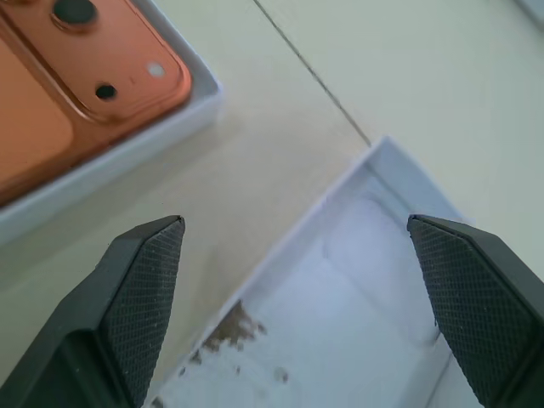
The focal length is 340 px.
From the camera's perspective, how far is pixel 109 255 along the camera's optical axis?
0.234 ft

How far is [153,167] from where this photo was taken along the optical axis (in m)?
0.143

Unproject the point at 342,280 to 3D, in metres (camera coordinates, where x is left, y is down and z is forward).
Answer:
(-0.034, 0.035, 0.152)

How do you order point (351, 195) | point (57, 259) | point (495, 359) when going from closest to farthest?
point (495, 359)
point (57, 259)
point (351, 195)

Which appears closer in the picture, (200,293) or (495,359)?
(495,359)

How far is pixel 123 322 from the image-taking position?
63 millimetres

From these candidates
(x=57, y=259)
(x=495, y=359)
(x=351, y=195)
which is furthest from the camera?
(x=351, y=195)

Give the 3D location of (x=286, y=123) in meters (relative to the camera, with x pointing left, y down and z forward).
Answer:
(-0.010, -0.042, 0.176)

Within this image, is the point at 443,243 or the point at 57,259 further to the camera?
the point at 57,259

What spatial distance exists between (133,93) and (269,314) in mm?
101

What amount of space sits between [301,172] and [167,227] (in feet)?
0.298

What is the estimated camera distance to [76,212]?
0.124 m

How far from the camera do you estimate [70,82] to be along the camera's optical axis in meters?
0.120

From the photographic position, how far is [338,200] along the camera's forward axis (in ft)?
0.542

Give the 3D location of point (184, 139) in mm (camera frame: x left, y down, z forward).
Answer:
(38, -29, 153)

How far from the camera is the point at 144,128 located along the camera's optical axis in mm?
128

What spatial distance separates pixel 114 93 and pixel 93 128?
17mm

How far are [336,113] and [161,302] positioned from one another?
0.486ft

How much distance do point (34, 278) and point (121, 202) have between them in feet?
0.127

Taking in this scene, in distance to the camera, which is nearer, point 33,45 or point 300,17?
point 33,45

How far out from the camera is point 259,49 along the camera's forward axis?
0.188 metres

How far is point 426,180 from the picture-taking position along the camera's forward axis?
0.168 m
